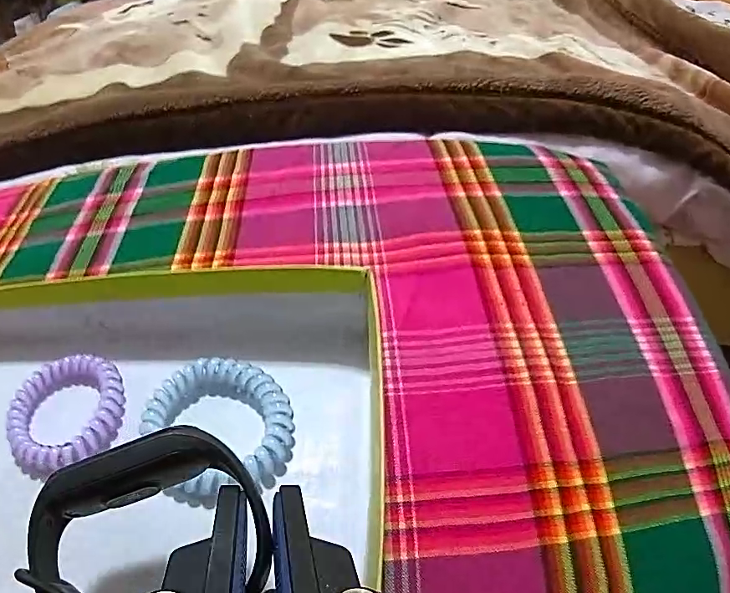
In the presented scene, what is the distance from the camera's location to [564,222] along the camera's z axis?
0.256 metres

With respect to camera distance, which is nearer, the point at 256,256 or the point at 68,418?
the point at 68,418

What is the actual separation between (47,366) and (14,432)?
0.104 ft

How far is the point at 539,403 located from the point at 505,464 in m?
0.029

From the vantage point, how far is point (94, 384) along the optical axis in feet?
0.587

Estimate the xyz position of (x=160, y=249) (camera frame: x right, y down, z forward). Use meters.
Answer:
(-0.103, -0.026, 0.248)

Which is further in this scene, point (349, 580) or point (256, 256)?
point (256, 256)

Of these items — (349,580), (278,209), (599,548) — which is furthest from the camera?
(278,209)

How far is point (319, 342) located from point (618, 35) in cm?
109.5

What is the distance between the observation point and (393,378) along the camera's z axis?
0.187 meters

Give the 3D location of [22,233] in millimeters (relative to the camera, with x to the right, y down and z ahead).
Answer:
(-211, -47, 271)

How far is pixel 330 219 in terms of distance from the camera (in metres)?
0.262

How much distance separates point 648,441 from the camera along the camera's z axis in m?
0.164

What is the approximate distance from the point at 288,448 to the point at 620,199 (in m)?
0.238

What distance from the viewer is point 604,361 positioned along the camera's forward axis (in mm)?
191

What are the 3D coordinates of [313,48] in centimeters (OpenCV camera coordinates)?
(-5.8, -37.2, 70.7)

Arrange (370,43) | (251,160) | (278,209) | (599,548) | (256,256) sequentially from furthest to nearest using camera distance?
(370,43) > (251,160) > (278,209) > (256,256) > (599,548)

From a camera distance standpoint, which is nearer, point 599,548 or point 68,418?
point 599,548

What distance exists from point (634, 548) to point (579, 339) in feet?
0.289

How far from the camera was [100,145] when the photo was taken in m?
0.428

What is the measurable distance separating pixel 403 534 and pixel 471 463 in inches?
1.32

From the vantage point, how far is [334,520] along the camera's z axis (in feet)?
0.477

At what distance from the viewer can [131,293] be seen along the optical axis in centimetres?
18.7
